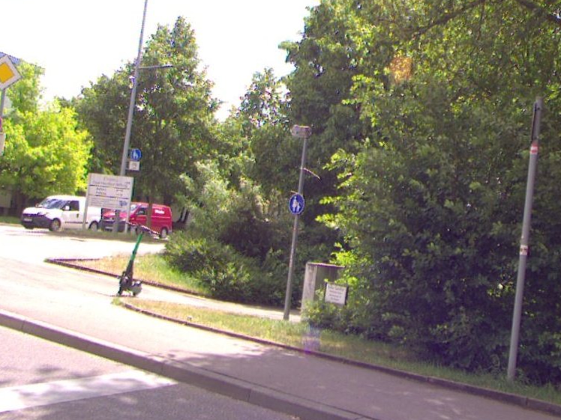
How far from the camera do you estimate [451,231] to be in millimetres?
9162

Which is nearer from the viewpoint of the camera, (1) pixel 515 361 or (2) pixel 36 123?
(1) pixel 515 361

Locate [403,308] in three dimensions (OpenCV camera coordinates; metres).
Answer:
(1.57, 1.20, 9.27)

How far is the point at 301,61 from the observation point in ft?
89.4

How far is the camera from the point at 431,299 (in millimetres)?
8571

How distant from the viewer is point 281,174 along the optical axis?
25342mm

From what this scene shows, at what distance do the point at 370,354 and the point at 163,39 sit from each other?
2262cm

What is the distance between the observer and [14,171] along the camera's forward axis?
47.5 meters

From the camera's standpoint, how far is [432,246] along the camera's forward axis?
8.52m

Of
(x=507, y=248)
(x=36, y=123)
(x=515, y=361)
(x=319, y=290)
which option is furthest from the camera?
(x=36, y=123)

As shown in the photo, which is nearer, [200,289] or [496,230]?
[496,230]

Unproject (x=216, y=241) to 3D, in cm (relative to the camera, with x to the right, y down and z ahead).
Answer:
(-180, 88, 2133)

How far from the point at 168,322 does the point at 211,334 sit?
0.96 metres

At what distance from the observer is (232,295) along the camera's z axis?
20092 mm

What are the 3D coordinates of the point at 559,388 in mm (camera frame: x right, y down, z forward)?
(3262, 2011, 8439)

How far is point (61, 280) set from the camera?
14266mm

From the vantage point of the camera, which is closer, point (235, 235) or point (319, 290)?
point (319, 290)

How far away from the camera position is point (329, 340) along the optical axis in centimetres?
1072

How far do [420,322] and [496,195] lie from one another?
1794 mm

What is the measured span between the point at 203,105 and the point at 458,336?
889 inches

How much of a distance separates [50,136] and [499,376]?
44175 mm

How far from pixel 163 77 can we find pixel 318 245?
28.4 ft

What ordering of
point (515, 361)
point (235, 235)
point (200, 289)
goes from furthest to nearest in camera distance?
1. point (235, 235)
2. point (200, 289)
3. point (515, 361)
